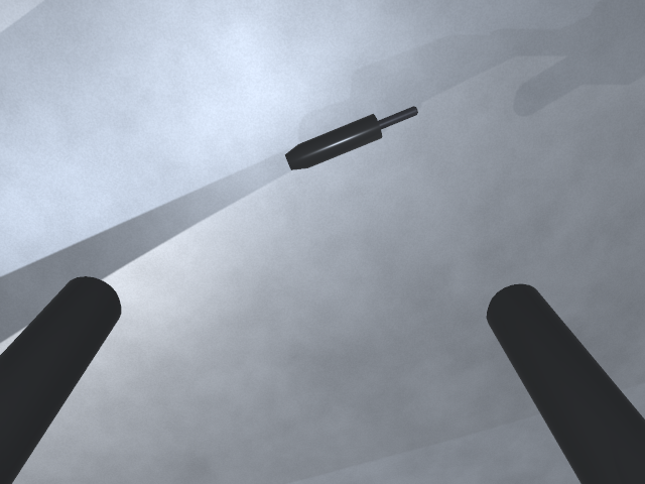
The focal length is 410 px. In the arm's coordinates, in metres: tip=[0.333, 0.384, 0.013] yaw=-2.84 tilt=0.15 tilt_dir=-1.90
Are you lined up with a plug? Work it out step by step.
Plug: pixel (343, 139)
Where the gripper would land: (289, 193)
Gap right in the picture ≈ 0.022 m
Gap up in the picture ≈ 0.026 m
Picture right, in the arm's axes = (cos(yaw), sin(yaw)) = (cos(-2.84), sin(-2.84)) = (-0.955, -0.297)
Picture up, in the arm's axes = (-sin(yaw), cos(yaw)) = (0.297, -0.955)
Move = gap right × picture right + gap up × picture up = 0.022 × (-0.955, -0.297) + 0.026 × (0.297, -0.955) = (-0.013, -0.031) m
Goal = tip + move = (0.333, 0.384) + (-0.013, -0.031) = (0.320, 0.353) m
Distance to move = √((-0.013)² + (-0.031)²) = 0.034 m
Lined up (within 0.02 m)? 0.034 ≥ 0.02, so no
